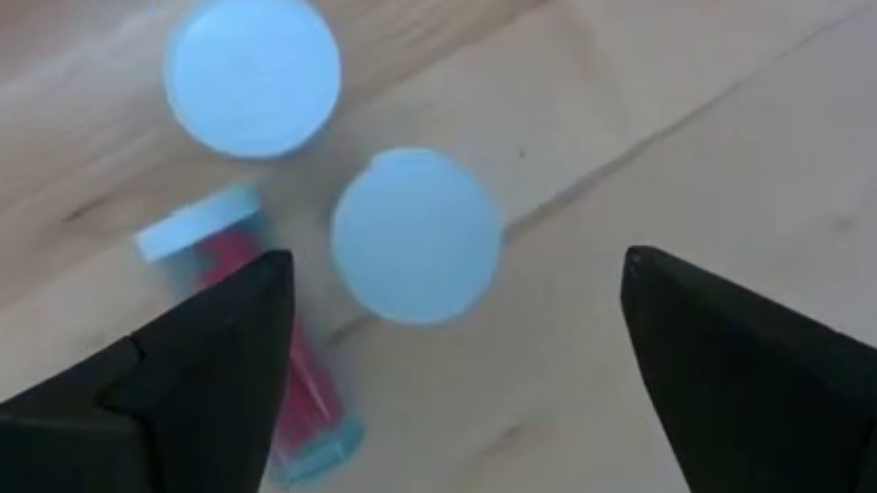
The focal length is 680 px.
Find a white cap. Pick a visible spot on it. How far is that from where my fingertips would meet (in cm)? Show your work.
Where the fingertips would meet: at (460, 280), depth ~ 11.0 cm
White cap: at (252, 51), depth ~ 10.0 cm
Forward = object depth - fingertip depth = 10.0 - 11.0 = -1.0 cm
Right of the fingertips ~ -3.1 cm
Down from the fingertips ~ -3.5 cm
Straight-line distance = sqrt(forward**2 + right**2 + down**2) = sqrt((-1.0)**2 + (-3.1)**2 + (-3.5)**2) = 4.8 cm
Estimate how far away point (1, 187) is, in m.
0.151
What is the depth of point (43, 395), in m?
0.062
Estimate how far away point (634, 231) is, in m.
0.174
